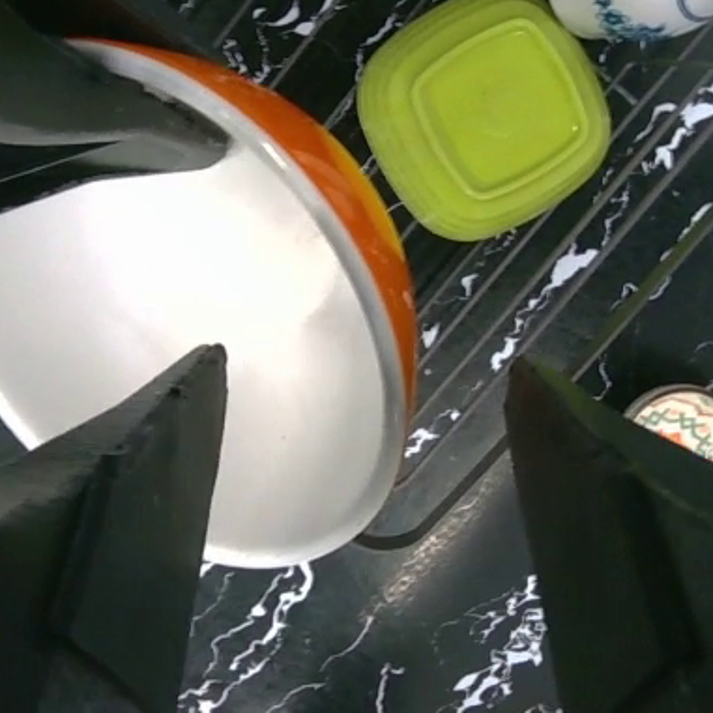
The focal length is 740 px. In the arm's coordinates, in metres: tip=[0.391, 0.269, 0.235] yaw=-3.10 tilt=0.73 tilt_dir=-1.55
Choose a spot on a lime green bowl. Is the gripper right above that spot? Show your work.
Lime green bowl: at (481, 100)
Spot straight below the gripper: (361, 349)
Offset right in the image ~ 0.049 m
Offset up in the image ~ 0.068 m
Image right, in the arm's axes = (cos(yaw), sin(yaw)) = (cos(-3.10), sin(-3.10)) = (-0.999, -0.042)
Image up, in the arm's axes = (-sin(yaw), cos(yaw)) = (0.042, -0.999)
Move = offset right * image right + offset up * image up = 0.049 * (-0.999, -0.042) + 0.068 * (0.042, -0.999) = (-0.046, -0.070) m
New position = tip + move = (0.391, 0.269) + (-0.046, -0.070) = (0.345, 0.199) m
Distance to move = sqrt((-0.046)**2 + (-0.070)**2) = 0.084 m
Lined up (within 0.02 m)? 0.084 >= 0.02, so no
